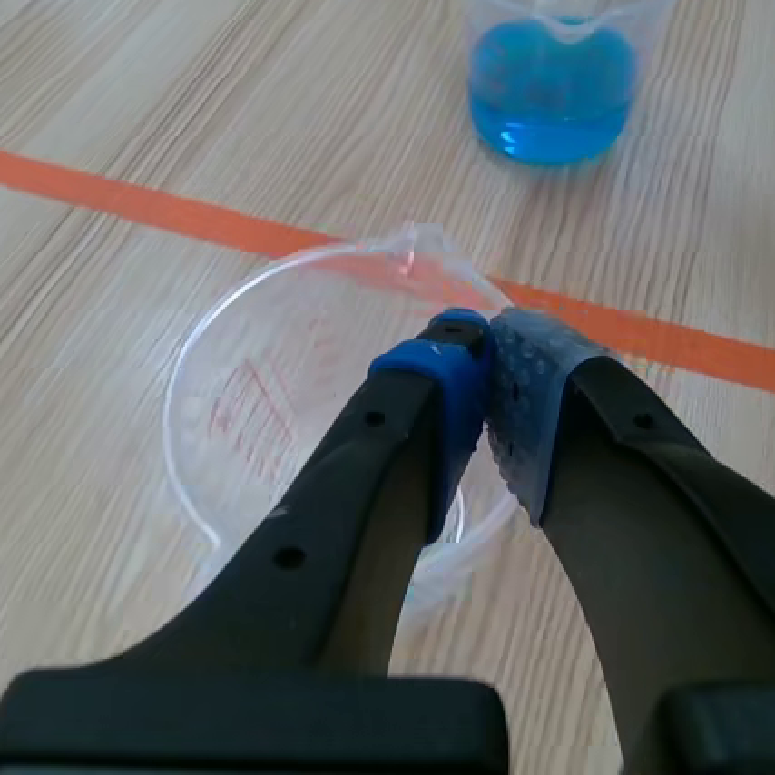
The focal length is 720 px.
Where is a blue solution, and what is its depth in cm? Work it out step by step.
Position in the image: (549, 98)
Endpoints: (468, 83), (630, 104)
Apparent size = √((630 − 468)² + (104 − 83)²) = 163 px
True size ≈ 7.2 cm
Distance from the camera = focal length × true size ÷ apparent size = 720 × 7.2 ÷ 163 = 31.8 cm
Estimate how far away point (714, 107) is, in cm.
35.4
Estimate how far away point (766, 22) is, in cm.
39.3
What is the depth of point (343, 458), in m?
0.08
